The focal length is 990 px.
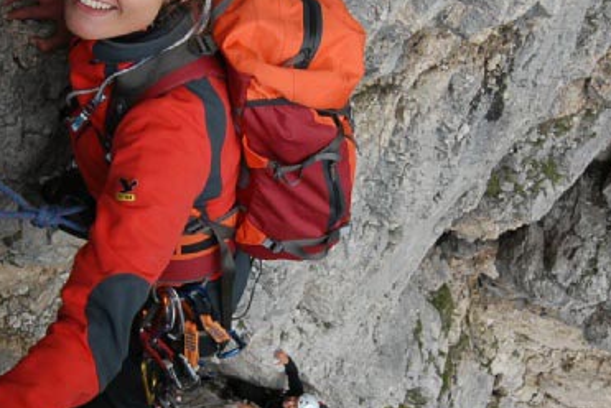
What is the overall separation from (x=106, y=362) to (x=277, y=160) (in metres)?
1.28

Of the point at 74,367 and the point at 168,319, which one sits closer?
the point at 74,367

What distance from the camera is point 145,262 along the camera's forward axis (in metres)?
3.74

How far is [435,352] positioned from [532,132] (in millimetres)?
3768

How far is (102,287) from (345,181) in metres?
1.51

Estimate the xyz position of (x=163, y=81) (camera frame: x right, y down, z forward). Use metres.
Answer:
(-0.59, -0.51, 4.12)

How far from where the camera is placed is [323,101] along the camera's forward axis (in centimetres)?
445

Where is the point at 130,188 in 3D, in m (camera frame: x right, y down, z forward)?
(-0.66, -0.06, 3.73)

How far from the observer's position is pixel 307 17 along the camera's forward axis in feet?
14.3

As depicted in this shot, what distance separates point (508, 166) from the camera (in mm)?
11414

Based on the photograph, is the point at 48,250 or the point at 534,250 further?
the point at 534,250

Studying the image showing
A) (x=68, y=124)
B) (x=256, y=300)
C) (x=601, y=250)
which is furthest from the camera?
(x=601, y=250)

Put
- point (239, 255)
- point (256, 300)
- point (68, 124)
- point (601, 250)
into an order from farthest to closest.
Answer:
point (601, 250) > point (256, 300) > point (239, 255) > point (68, 124)

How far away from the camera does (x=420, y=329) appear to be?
13.0 metres

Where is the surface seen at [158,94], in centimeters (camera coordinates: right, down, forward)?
(-61, -45, 411)

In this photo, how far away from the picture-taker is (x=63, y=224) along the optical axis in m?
4.73

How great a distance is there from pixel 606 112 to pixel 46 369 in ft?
28.1

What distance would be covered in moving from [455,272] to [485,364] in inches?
77.5

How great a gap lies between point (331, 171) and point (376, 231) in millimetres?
5013

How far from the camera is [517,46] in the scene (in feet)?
28.7

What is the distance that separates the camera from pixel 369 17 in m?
6.50

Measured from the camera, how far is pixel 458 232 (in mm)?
12560

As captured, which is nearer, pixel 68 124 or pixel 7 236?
pixel 68 124
